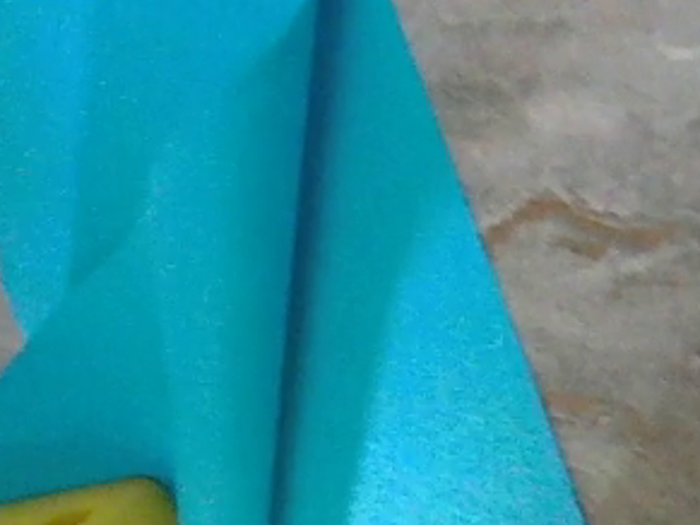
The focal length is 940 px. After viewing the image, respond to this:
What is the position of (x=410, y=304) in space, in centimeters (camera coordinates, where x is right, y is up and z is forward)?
(0.6, -0.4, 8.8)

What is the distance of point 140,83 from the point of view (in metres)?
0.113

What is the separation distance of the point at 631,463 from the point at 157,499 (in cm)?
7.1

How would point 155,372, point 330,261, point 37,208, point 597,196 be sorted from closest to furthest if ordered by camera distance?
point 597,196 < point 330,261 < point 155,372 < point 37,208

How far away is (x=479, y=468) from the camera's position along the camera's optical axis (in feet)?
0.284

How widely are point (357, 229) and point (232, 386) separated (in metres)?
0.025

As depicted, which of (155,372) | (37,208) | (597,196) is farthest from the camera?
(37,208)

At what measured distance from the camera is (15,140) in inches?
5.55

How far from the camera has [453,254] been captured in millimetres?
83

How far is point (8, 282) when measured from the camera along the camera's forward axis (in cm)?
15.6

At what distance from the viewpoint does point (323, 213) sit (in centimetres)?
9.3

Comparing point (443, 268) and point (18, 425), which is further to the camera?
point (18, 425)

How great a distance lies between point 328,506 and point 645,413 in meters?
0.043

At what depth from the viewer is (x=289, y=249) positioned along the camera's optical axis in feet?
0.315

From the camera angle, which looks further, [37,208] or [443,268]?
[37,208]

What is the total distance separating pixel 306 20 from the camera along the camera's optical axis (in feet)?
0.288

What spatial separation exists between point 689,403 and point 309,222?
0.042 m

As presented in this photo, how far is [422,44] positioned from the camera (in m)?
0.082

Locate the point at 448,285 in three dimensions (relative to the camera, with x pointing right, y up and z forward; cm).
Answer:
(0.9, -0.2, 8.4)

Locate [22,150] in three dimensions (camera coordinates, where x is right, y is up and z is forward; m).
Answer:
(-0.045, 0.015, 0.140)

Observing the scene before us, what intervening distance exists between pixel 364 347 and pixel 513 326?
0.058ft

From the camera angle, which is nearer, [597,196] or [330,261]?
[597,196]
